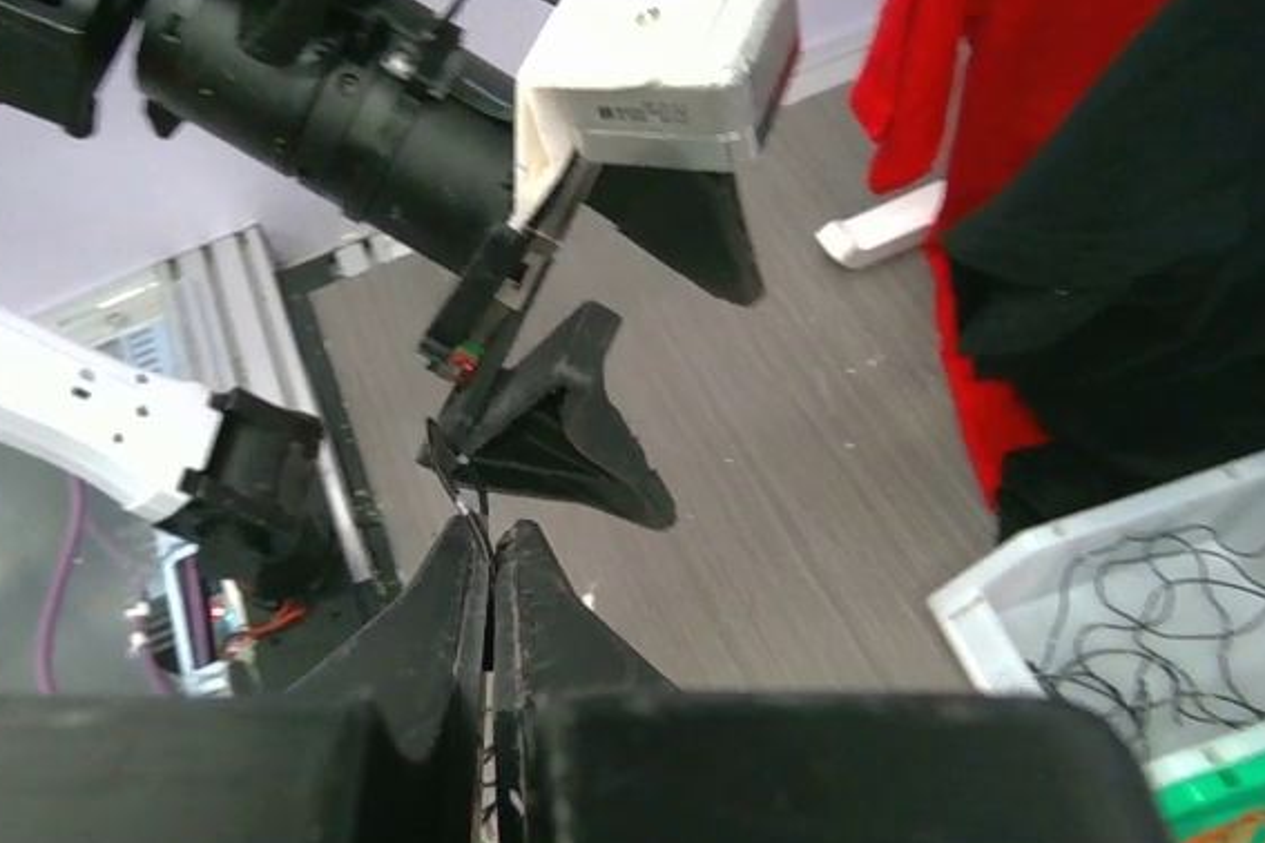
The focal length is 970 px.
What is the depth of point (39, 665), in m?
0.610
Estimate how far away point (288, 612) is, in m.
0.588
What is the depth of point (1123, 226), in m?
0.316
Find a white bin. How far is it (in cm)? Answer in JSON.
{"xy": [1212, 609], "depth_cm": 49.3}
